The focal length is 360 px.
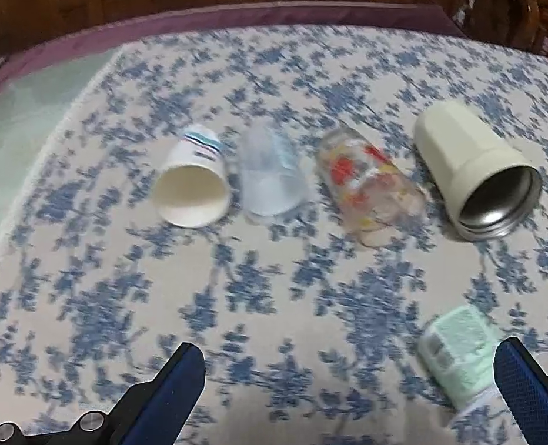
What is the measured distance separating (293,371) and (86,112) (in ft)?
1.586

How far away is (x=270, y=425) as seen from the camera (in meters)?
0.214

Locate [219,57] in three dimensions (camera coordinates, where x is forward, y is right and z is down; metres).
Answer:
(0.559, -0.102, -0.273)

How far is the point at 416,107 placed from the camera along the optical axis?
0.437m

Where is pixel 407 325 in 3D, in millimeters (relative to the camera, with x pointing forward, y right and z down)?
(250, 98, 78)

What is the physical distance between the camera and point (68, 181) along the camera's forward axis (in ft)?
1.281

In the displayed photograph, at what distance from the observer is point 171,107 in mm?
464

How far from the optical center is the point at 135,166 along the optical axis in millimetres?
393

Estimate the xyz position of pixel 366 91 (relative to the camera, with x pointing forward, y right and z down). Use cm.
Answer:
(46.2, 12.1, -18.1)

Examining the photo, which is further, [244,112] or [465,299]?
[244,112]

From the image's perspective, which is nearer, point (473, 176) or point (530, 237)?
point (473, 176)

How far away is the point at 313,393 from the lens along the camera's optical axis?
0.739ft

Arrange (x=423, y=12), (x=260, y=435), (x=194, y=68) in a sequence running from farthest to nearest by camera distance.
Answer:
1. (x=423, y=12)
2. (x=194, y=68)
3. (x=260, y=435)

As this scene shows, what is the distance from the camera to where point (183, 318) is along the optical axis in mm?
270

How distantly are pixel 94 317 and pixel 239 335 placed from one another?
0.431 feet

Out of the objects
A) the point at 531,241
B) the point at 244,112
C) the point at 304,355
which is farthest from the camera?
the point at 244,112

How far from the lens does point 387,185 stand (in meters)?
0.264

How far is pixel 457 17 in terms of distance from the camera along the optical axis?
961 mm

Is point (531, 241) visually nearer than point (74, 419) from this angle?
No

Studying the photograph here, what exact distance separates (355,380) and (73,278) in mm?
263

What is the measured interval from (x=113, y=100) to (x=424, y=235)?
48.1 cm

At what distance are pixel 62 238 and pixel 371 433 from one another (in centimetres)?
33.6

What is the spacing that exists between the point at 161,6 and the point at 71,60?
0.672 m
